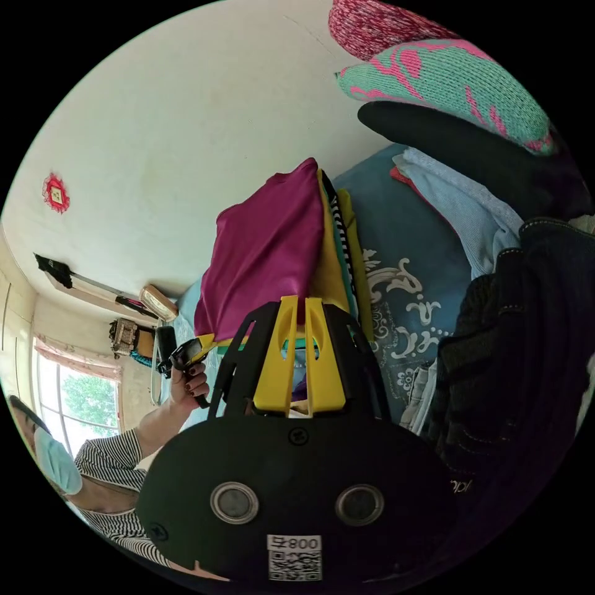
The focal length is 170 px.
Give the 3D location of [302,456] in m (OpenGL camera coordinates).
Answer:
(0.001, -0.045, -0.039)

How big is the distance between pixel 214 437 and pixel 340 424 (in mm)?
41

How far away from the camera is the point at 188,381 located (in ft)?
0.824

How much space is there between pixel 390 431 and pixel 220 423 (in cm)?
5.7

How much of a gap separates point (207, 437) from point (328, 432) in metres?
0.038

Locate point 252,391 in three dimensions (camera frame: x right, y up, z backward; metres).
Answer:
(-0.019, -0.036, -0.063)

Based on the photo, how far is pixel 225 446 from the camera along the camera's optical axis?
39mm

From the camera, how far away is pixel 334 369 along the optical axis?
0.073 metres

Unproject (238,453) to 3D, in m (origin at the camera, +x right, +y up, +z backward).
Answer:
(-0.018, -0.045, -0.038)

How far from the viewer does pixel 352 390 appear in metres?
0.063

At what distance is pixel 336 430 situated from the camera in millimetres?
45

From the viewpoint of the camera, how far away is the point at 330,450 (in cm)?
4.0

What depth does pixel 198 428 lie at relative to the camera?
43 millimetres

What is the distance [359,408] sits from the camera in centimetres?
5.7

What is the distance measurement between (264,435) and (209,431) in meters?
0.019

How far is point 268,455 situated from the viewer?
0.126 ft
